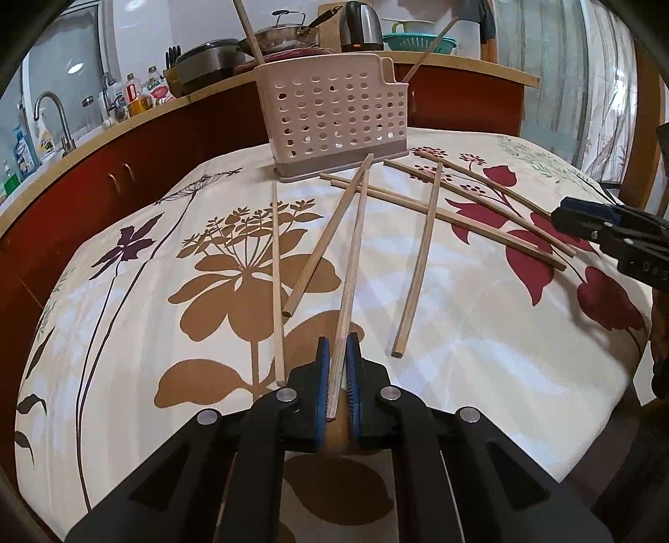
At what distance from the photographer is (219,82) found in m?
0.598

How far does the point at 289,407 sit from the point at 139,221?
1.237 ft

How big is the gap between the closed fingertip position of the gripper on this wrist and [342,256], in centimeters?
7.4

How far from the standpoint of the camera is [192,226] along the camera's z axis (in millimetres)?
246

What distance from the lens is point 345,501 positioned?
0.078m

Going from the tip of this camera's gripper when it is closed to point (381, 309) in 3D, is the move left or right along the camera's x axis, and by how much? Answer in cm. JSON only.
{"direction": "right", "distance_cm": 2.7}

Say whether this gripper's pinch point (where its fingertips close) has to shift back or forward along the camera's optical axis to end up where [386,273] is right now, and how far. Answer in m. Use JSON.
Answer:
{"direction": "forward", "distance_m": 0.037}

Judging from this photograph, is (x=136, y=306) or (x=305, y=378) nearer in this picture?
(x=305, y=378)

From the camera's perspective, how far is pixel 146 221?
285mm

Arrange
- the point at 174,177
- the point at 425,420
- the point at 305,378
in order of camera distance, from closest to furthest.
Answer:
the point at 425,420
the point at 305,378
the point at 174,177

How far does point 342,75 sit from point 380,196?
0.149 metres

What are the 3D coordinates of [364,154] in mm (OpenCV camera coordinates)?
(35, -159, 295)

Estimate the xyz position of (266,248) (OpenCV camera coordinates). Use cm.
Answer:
(-5.6, -2.5, 19.9)

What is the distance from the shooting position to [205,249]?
0.211 metres

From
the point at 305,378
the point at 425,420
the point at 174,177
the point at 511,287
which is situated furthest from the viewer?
the point at 174,177

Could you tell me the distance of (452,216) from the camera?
0.655 feet

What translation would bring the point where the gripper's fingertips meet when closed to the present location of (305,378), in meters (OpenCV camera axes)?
(-0.011, 0.002, -0.040)

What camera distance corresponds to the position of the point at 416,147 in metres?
0.346

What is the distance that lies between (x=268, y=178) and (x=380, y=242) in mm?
195

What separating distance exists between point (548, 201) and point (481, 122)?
1.677ft

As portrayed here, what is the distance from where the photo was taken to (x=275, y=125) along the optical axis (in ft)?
0.784

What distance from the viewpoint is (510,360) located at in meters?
0.111

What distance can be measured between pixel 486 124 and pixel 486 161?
16.77 inches

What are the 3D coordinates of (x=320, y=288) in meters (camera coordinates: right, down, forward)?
(-0.010, 0.005, 0.164)

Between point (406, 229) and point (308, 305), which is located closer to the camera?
point (308, 305)

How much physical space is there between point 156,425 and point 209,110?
3.165ft

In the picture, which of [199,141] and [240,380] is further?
[199,141]
